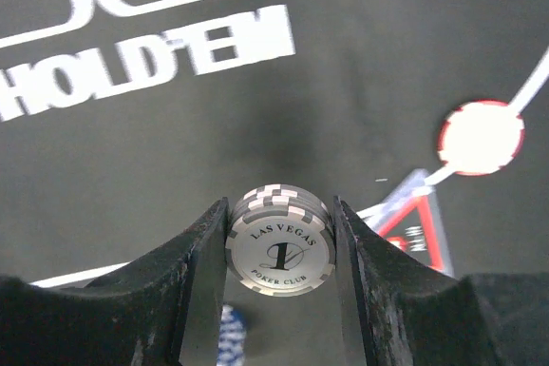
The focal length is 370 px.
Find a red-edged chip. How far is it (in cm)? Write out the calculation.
Pixel: (482, 134)
Edges: (440, 137), (522, 137)
Size in pixels = 522 − 440 = 82 px
Actual size ≈ 4.3 cm
Depth = focal length × actual size ÷ size in pixels = 370 × 4.3 ÷ 82 = 19.4 cm
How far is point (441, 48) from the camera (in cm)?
17.4
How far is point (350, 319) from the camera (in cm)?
10.4
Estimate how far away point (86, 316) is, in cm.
4.7
